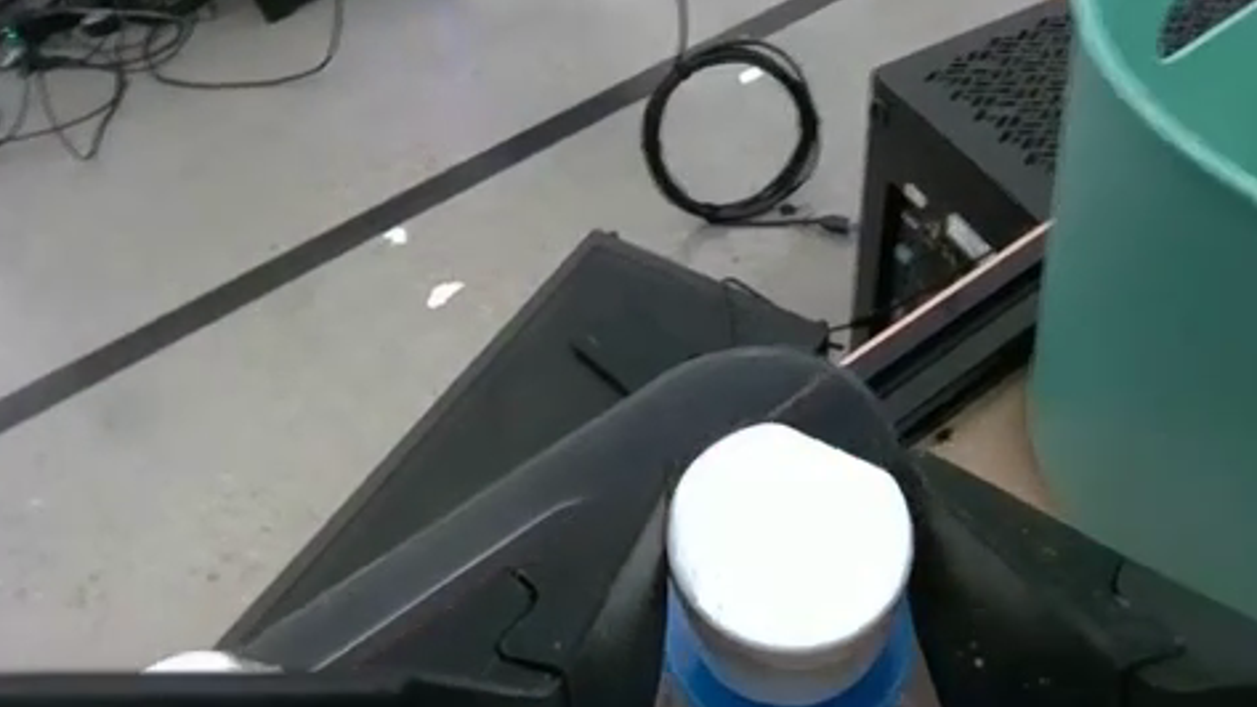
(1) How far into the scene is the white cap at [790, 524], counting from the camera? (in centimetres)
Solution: The distance from the camera to the white cap at [790, 524] is 9.5 centimetres.
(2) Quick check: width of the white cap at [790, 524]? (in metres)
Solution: Measured across, the white cap at [790, 524] comes to 0.025 metres.
